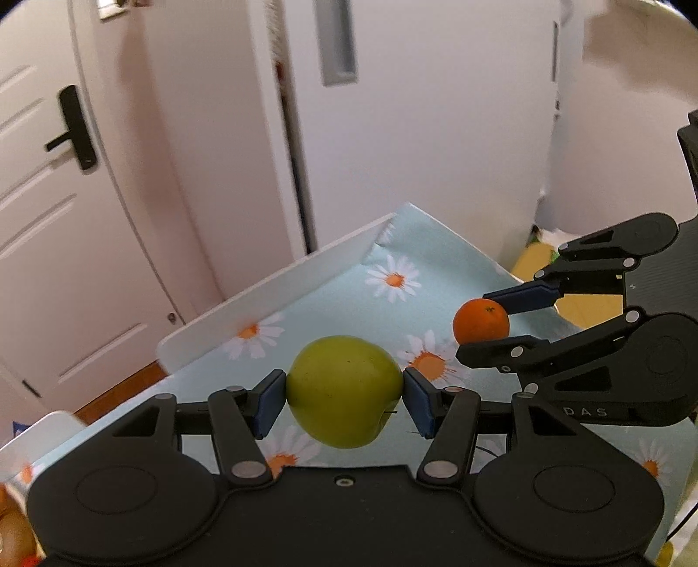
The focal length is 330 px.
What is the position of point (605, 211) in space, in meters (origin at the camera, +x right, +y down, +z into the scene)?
(0.972, -0.339, 0.897)

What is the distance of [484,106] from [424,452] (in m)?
0.571

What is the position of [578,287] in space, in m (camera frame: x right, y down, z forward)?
(0.137, -0.008, 0.156)

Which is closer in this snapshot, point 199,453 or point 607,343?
point 607,343

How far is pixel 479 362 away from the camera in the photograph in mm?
173

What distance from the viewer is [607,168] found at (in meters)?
0.798

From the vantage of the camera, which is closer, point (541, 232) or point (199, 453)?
point (199, 453)

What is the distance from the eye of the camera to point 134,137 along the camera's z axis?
0.738m

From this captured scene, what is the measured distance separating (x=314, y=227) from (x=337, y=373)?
0.904 ft

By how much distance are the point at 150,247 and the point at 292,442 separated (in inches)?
40.71

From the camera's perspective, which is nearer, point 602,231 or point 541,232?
point 602,231

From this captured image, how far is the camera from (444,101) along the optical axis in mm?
403

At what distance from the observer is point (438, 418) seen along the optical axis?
97 mm

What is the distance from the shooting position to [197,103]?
0.397 m

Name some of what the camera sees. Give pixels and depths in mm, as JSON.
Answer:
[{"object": "daisy-patterned counter", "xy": [436, 271], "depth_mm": 304}, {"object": "green apple", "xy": [344, 390], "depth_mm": 125}]

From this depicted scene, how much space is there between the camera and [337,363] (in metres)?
0.130

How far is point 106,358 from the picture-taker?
103.4cm

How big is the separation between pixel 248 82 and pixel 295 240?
18.7 cm
